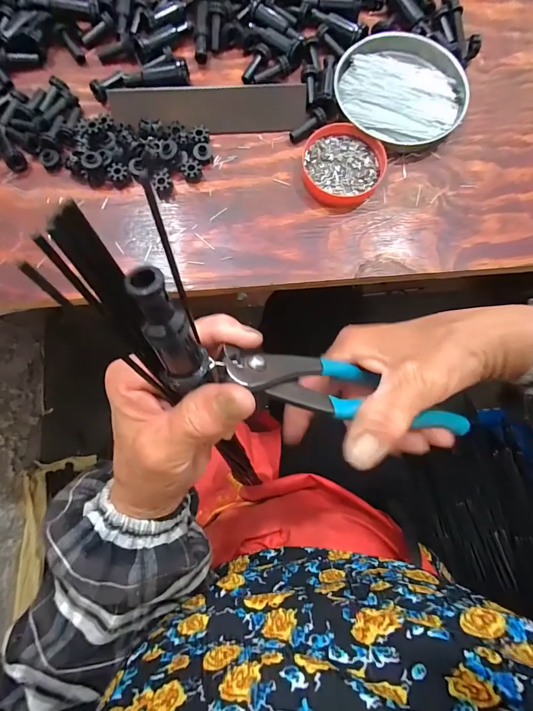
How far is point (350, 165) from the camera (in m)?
0.335
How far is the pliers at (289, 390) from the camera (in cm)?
20.4
